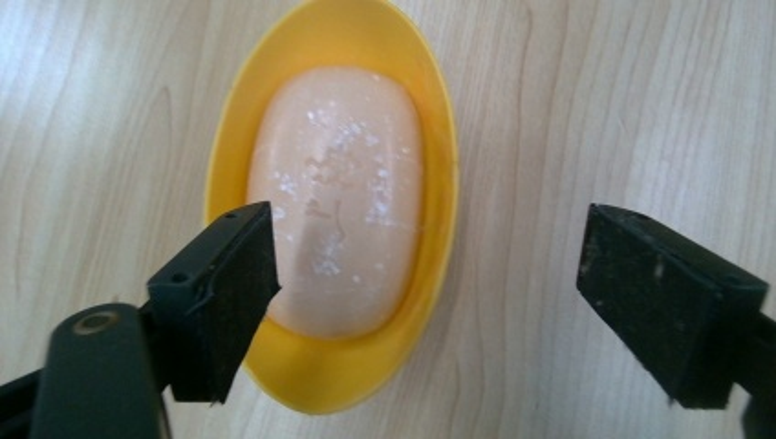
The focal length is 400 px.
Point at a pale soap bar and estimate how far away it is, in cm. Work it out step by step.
Position in the image: (337, 154)
Edge pixels: (324, 337), (343, 69)
Apparent size = √((343 − 324)² + (337 − 69)²) = 269 px
Real size ≈ 8.8 cm
Depth = focal length × real size ÷ apparent size = 400 × 8.8 ÷ 269 = 13.1 cm
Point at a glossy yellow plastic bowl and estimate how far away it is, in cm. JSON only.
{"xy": [319, 374], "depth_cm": 12.2}
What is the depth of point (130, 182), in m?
0.180
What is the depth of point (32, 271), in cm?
18.1
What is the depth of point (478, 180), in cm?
17.0
